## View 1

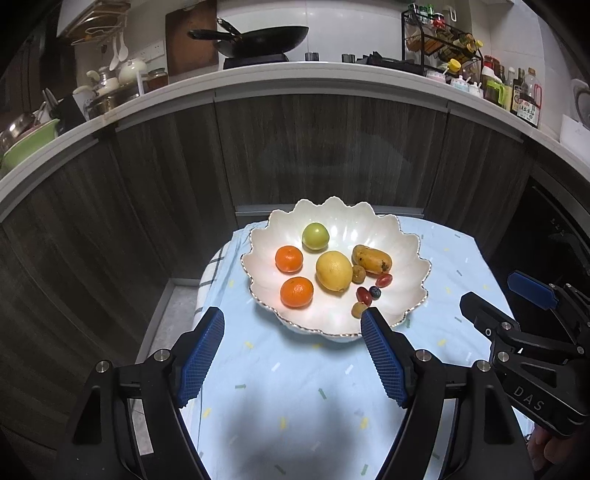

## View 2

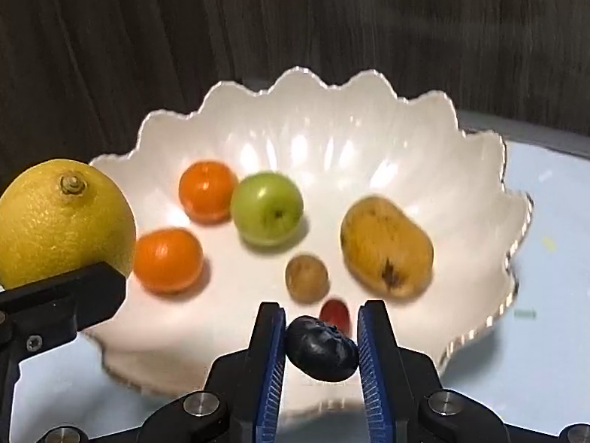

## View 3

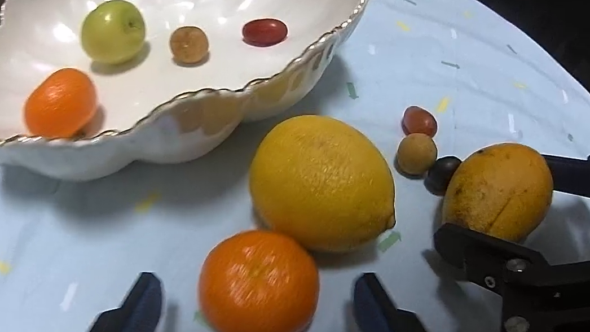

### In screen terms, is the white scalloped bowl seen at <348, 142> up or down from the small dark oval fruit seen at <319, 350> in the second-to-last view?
up

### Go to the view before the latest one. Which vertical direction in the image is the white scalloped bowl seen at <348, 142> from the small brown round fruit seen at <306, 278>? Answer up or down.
up

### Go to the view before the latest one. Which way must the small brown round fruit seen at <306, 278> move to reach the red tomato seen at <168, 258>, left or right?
left

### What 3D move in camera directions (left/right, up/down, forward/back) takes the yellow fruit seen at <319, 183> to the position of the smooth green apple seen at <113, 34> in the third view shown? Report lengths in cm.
11.9 cm to the left, then 10.1 cm up, then 8.2 cm forward

